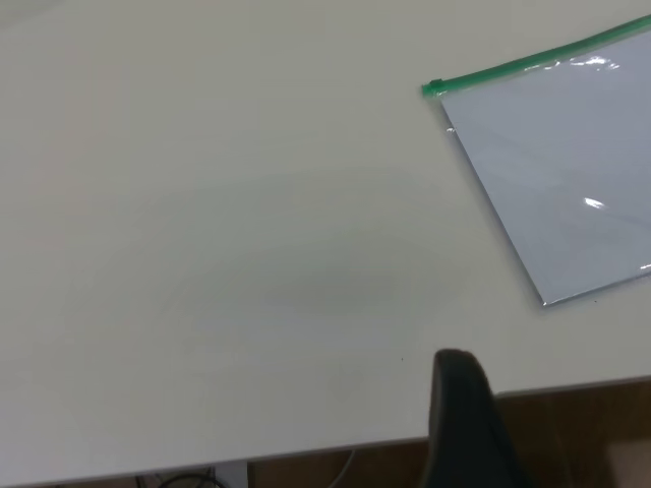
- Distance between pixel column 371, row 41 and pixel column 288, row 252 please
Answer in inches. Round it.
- Approx. 9 in.
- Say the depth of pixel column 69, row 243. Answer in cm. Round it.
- Approx. 52 cm.
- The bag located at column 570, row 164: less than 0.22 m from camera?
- No.
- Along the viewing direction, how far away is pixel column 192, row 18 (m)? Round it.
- Approx. 0.63 m.
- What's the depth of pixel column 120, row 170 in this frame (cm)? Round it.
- Approx. 55 cm.
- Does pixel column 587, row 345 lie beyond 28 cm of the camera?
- Yes.
